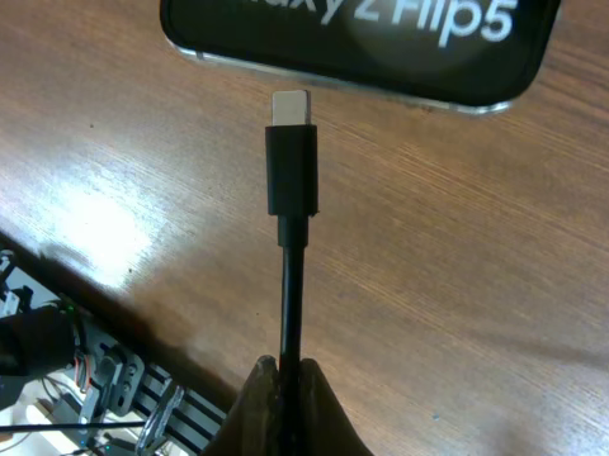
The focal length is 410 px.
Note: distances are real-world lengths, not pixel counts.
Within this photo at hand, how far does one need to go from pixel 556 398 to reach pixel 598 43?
236 mm

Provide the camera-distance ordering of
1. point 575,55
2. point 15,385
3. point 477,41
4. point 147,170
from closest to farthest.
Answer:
point 477,41 < point 575,55 < point 15,385 < point 147,170

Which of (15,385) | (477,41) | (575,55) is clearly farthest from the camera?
(15,385)

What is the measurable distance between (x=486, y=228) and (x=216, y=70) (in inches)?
9.97

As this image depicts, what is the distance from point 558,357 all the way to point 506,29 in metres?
0.286

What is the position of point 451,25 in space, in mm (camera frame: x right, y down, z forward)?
(24, -33, 68)

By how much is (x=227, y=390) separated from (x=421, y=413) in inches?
6.63

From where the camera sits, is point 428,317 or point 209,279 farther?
point 209,279

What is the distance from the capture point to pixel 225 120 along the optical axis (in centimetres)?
35.3

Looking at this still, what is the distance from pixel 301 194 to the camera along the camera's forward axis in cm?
8.7

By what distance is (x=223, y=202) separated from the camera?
1.176 feet

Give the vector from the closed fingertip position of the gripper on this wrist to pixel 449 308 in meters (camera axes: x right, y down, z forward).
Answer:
(0.109, 0.024, 0.209)

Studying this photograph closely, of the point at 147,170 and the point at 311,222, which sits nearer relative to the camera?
the point at 311,222

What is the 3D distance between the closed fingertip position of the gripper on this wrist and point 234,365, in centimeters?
29.2

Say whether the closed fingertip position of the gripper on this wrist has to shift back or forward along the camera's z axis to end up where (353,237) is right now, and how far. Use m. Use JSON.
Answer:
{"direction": "forward", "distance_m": 0.229}

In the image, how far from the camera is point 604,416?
10.89 inches

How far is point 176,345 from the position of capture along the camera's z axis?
0.385 meters

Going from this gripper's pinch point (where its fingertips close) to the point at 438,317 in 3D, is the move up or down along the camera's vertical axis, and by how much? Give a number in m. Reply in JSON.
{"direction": "down", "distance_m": 0.032}

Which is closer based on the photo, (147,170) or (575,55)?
(575,55)

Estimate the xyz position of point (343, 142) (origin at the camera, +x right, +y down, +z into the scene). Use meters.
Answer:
(0.030, -0.067, 0.321)

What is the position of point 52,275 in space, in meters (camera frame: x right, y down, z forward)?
(-0.271, 0.051, 0.433)

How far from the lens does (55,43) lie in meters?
0.411

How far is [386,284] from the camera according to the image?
31.7 cm

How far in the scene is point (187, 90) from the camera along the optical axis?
36.4 cm

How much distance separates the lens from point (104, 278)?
40.9 centimetres

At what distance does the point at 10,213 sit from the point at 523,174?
50.5 cm

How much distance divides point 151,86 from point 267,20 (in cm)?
34.1
